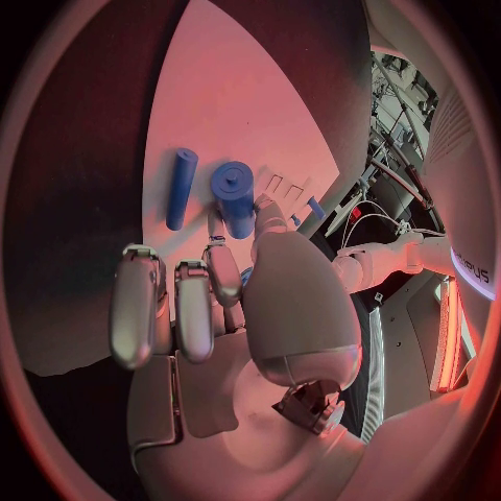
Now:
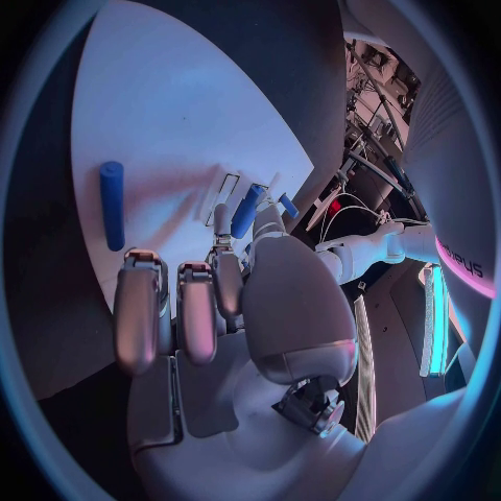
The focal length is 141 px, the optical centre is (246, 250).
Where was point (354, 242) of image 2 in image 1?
[374, 250]
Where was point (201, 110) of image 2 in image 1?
[261, 117]
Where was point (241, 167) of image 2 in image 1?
[283, 170]
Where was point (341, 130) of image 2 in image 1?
[365, 139]
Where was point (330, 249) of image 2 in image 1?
[351, 255]
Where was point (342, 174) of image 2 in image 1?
[364, 181]
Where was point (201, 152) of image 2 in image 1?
[255, 153]
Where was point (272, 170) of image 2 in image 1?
[306, 174]
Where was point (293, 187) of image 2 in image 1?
[320, 191]
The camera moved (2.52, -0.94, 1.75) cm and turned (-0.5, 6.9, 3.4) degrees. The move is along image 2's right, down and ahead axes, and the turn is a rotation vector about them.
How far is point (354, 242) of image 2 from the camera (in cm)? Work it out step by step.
Same point in image 1: (374, 250)
Lens distortion: too large to triangulate
Estimated depth ≈ 34.1 cm
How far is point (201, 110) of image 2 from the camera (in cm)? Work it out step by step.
Same point in image 1: (261, 117)
Lens distortion: too large to triangulate
Estimated depth ≈ 7.4 cm
